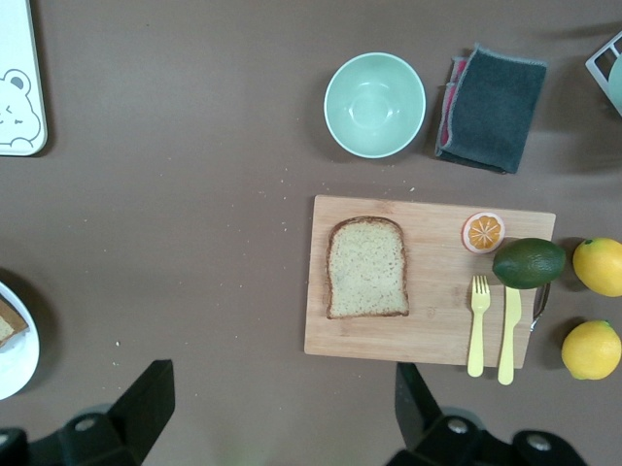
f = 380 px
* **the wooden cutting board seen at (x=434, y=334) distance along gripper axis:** 37 centimeters.
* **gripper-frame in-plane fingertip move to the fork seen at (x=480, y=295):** Right by 25 centimeters; down by 7 centimeters.
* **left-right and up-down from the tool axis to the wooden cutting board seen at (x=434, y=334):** Right by 19 centimeters; down by 13 centimeters.
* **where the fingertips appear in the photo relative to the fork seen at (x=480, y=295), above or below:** Below.
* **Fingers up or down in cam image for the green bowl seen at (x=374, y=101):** Up.
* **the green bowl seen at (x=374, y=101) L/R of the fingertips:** Right.
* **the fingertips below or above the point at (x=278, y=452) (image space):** Above.
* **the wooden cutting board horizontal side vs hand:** Right.
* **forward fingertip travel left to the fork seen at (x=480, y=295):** 35 centimeters.
